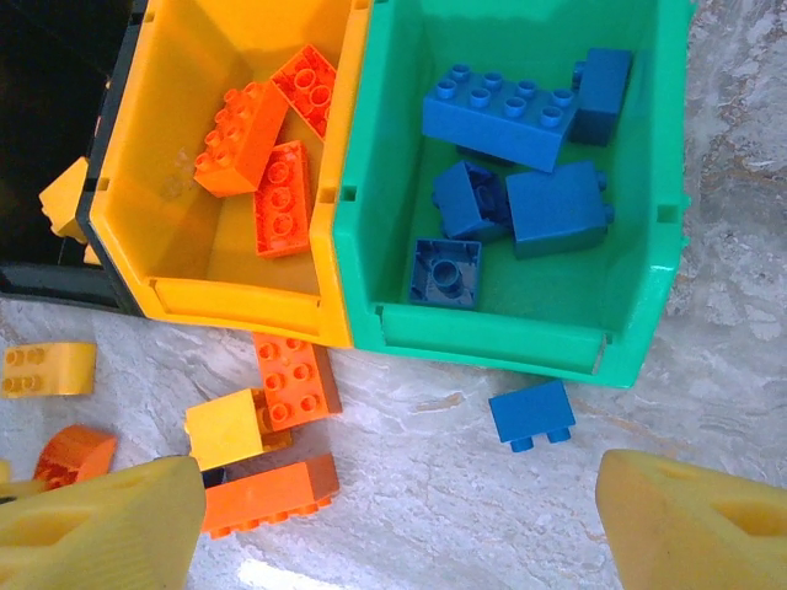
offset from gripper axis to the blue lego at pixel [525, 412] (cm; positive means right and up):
(+5.4, -5.8)
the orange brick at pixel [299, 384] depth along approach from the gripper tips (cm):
13.0
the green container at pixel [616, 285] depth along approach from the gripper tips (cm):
11.0
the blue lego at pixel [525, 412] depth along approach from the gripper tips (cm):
9.1
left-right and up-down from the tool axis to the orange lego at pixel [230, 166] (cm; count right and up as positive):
(-8.6, +2.6)
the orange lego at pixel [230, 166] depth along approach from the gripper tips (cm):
18.6
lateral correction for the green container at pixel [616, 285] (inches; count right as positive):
+3.6
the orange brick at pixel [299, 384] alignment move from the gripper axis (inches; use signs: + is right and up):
(-1.9, -2.8)
